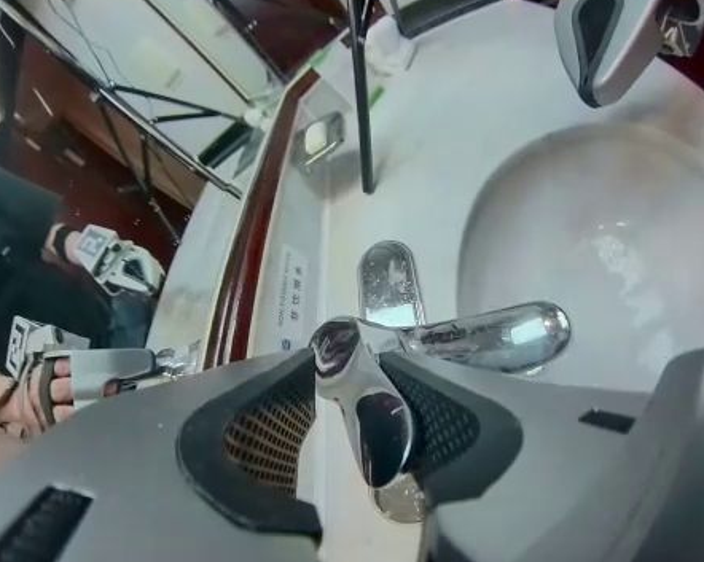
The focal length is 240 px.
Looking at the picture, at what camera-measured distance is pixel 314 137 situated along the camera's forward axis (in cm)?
28.0

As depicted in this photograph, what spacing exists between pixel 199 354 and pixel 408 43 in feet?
2.346

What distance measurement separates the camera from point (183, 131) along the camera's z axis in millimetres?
611

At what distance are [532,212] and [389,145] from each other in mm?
231

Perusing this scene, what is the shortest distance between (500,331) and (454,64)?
0.504m

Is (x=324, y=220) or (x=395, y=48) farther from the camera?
(x=395, y=48)

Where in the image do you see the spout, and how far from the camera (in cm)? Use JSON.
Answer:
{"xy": [492, 338], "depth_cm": 12.0}

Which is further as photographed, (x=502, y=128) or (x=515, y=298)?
(x=502, y=128)

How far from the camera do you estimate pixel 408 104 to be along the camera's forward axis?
351 millimetres

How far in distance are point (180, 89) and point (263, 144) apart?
59.6 centimetres

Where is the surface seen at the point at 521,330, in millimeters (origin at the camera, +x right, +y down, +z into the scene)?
(84, 28, 109)

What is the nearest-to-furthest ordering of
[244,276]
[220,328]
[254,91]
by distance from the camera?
[220,328]
[244,276]
[254,91]

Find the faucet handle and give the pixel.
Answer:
[363, 405]

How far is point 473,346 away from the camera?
128 mm

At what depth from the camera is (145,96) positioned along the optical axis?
33.8cm

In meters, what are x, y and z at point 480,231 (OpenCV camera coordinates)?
(0.134, -0.047, 0.230)

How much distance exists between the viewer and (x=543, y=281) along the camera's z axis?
0.670 ft

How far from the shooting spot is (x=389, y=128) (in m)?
0.352

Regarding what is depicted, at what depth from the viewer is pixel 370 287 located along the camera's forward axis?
0.865 ft
